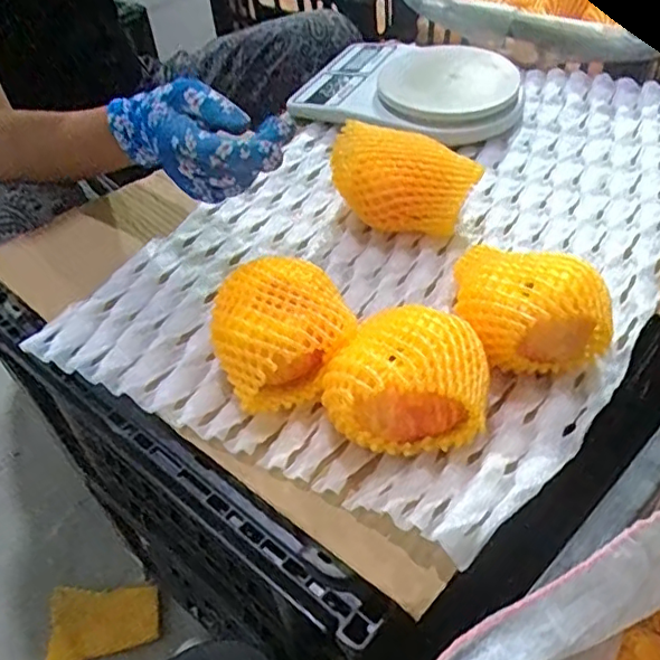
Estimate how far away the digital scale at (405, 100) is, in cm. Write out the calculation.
Edges: (294, 92), (521, 116)
Real size ≈ 23.2 cm
Size in pixels = √((521 − 294)² + (116 − 92)²) = 228 px
Focal length ≈ 640 px
Distance from the camera = focal length × real size ÷ size in pixels = 640 × 23.2 ÷ 228 = 65.1 cm
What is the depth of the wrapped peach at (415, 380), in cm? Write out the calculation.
Edges: (320, 380), (489, 380)
Real size ≈ 9.8 cm
Size in pixels = 489 − 320 = 169 px
Distance from the camera = focal length × real size ÷ size in pixels = 640 × 9.8 ÷ 169 = 37.1 cm
